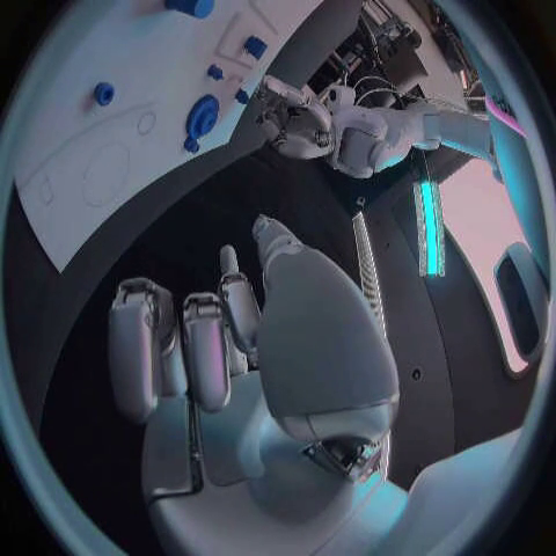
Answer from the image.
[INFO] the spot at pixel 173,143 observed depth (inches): 6.7
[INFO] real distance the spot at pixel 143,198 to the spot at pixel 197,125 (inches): 5.1
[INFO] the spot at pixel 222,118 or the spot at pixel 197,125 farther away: spot at pixel 222,118
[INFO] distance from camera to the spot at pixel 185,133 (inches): 7.1
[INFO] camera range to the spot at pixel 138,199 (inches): 7.2
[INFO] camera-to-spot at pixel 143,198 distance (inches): 7.6
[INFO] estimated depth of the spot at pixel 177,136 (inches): 6.6
